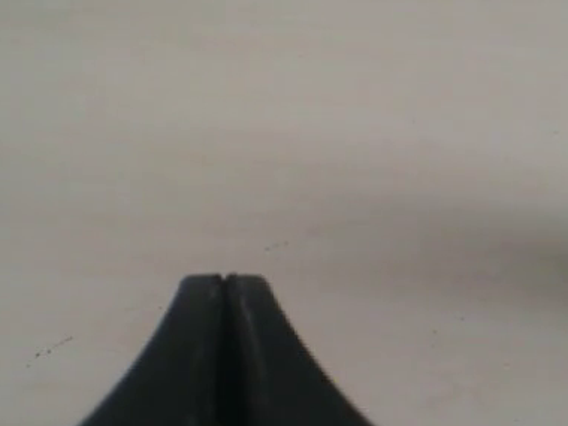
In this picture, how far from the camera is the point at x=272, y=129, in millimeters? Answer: 461 mm
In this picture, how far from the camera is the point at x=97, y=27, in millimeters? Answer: 555 mm
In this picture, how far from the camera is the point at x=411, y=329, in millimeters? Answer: 347 mm
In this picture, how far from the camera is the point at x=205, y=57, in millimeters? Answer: 525 mm
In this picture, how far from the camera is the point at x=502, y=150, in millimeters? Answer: 455 mm
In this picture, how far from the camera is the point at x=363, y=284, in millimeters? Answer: 366 mm
